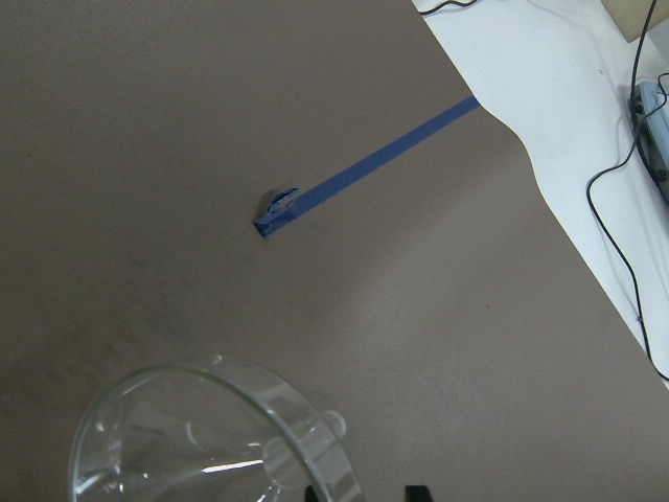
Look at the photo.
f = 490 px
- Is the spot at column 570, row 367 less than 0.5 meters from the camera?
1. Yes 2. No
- 1.
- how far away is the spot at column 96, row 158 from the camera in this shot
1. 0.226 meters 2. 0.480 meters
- 1.
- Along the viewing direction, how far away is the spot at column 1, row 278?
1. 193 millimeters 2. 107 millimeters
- 1.
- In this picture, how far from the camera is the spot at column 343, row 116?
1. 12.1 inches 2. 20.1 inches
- 1.
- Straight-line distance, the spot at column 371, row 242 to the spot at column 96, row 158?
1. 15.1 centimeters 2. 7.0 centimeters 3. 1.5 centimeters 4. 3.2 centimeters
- 1.
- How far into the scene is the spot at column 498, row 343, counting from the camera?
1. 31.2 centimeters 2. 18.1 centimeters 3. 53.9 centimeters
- 1.
